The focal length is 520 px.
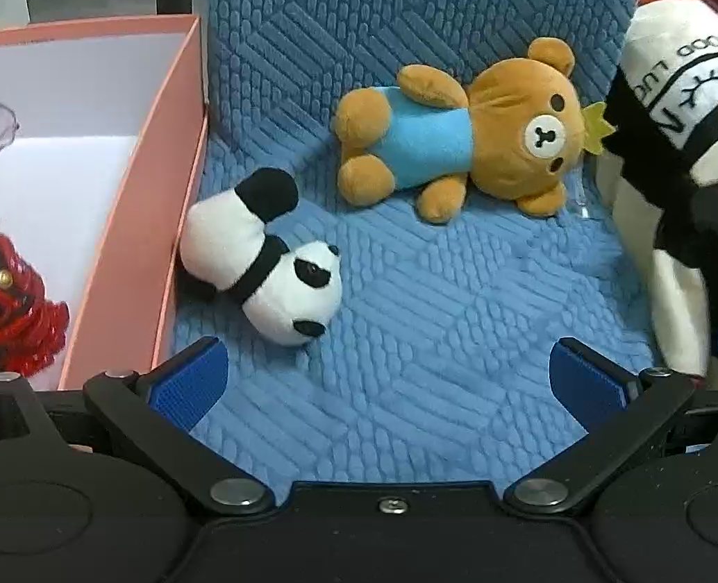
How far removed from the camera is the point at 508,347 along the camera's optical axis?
13.50 inches

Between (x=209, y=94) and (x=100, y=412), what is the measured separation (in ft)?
1.17

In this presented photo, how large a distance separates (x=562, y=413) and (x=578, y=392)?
209mm

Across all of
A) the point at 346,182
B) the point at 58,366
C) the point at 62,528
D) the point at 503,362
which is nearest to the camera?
the point at 62,528

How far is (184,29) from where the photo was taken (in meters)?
0.35

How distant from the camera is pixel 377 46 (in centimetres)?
38.2

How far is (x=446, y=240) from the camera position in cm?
39.8

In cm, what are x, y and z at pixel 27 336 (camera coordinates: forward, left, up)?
(25.6, 18.6, -3.0)

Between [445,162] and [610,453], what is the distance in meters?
0.34

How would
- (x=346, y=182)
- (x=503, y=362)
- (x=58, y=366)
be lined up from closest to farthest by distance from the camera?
(x=58, y=366), (x=503, y=362), (x=346, y=182)

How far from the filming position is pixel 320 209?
40.4cm

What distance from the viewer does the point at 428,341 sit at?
13.48 inches

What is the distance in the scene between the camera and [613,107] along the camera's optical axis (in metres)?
0.43

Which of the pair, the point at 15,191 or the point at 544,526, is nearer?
the point at 544,526

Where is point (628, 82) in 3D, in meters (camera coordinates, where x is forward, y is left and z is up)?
(0.413, -0.244, 0.186)

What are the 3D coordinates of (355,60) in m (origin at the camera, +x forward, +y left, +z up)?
(0.391, 0.005, 0.180)

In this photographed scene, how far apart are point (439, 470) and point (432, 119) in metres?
0.25

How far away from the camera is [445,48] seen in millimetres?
391

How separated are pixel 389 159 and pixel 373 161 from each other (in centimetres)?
1.3

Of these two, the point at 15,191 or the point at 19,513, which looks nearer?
the point at 19,513

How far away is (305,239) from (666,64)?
341mm

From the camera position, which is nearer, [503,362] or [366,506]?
[366,506]

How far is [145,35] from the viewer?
0.35 m
